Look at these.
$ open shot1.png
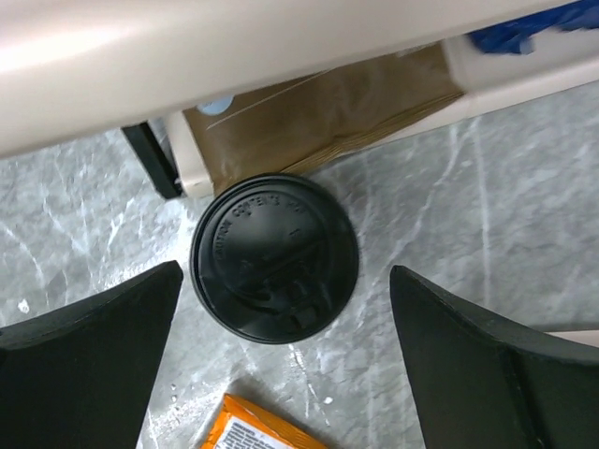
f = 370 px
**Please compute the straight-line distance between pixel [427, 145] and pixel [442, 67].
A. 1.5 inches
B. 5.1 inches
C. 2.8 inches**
C.

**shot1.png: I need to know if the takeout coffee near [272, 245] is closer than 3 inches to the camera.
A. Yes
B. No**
B.

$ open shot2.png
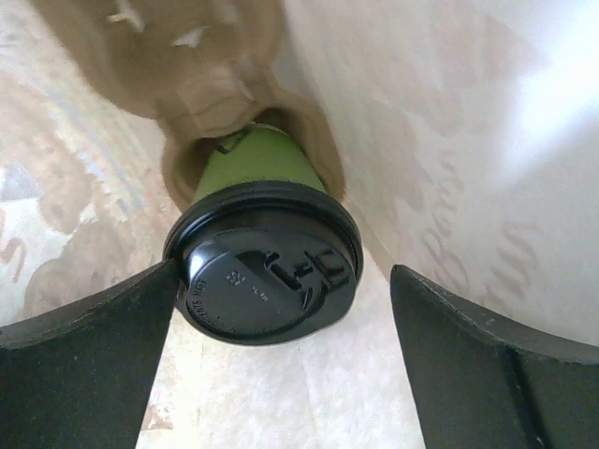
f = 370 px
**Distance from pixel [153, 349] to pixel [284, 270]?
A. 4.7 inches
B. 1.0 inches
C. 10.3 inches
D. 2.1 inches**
D.

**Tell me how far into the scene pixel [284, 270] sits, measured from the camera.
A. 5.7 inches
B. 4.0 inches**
A.

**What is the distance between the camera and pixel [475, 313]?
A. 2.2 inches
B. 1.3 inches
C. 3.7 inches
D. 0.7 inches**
C.

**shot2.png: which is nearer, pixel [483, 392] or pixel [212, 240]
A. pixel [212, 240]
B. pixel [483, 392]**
B.

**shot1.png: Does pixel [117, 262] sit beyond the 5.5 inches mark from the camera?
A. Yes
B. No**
A.

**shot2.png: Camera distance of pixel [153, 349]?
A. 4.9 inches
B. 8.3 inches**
A.

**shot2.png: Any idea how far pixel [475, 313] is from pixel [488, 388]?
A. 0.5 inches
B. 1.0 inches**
B.

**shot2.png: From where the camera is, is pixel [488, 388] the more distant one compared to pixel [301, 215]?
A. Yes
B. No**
B.

